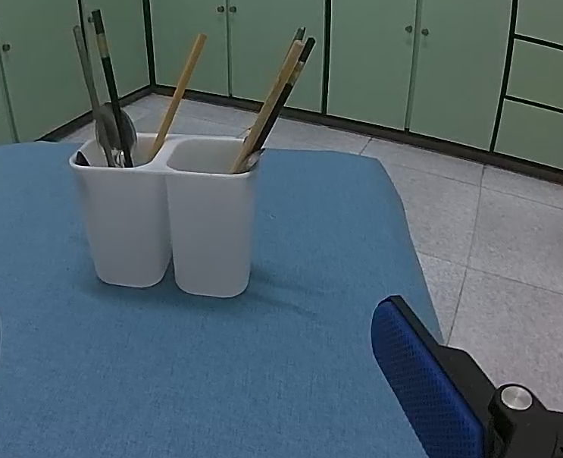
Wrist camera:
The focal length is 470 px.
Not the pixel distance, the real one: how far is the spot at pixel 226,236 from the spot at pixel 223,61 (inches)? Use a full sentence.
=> The direct distance between the spot at pixel 226,236 and the spot at pixel 223,61 works out to 73.0 inches.
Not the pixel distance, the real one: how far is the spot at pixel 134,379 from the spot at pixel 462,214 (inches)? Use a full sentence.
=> The direct distance between the spot at pixel 134,379 and the spot at pixel 462,214 works out to 53.4 inches.
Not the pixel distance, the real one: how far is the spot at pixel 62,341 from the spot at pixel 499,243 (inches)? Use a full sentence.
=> The direct distance between the spot at pixel 62,341 and the spot at pixel 499,243 works out to 52.0 inches.
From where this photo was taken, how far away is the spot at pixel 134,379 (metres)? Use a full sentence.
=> The z-distance from the camera to the spot at pixel 134,379 is 0.324 metres.
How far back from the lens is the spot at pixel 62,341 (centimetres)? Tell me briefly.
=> The spot at pixel 62,341 sits 34.3 centimetres from the camera.
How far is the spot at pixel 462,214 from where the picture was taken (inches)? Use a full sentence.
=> The distance between the lens and the spot at pixel 462,214 is 57.9 inches.
